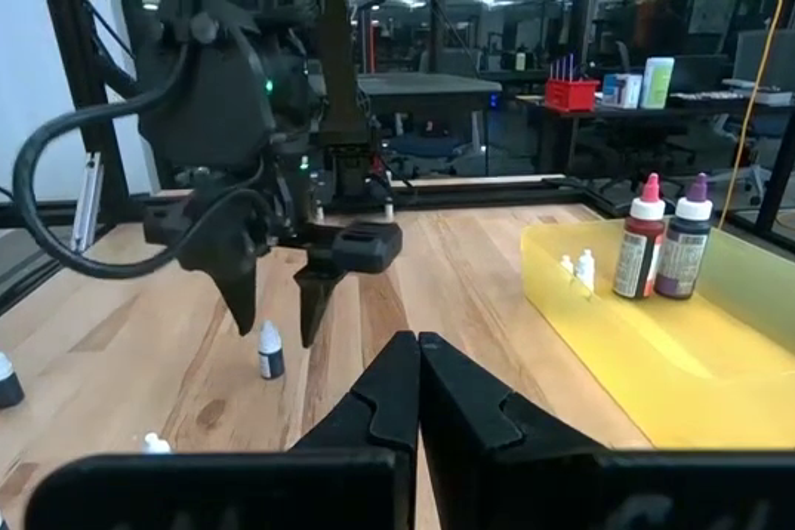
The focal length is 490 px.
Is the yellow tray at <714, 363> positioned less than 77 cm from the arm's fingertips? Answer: Yes
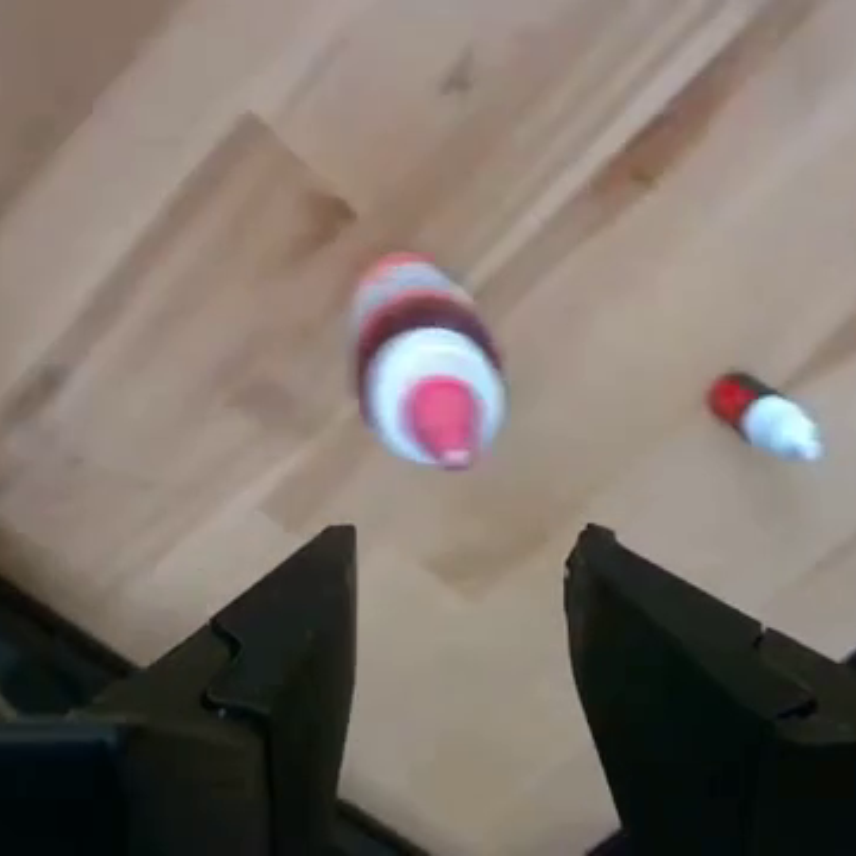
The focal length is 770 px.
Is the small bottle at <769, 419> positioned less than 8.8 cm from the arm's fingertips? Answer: No
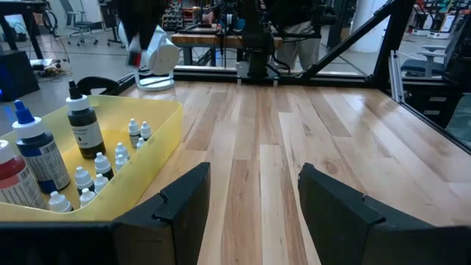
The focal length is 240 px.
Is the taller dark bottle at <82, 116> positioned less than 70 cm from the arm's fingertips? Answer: Yes
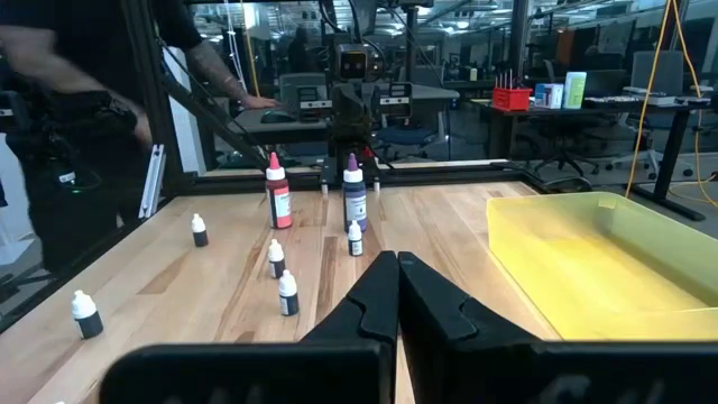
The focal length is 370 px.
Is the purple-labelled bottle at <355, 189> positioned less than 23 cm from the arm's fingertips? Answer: No
